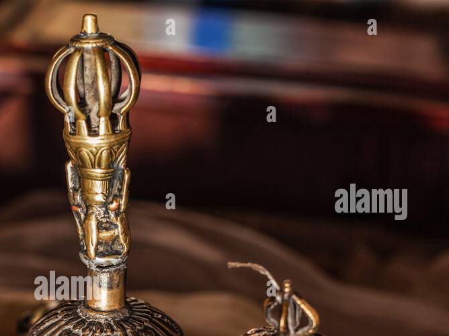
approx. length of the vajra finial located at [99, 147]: 10.4 cm
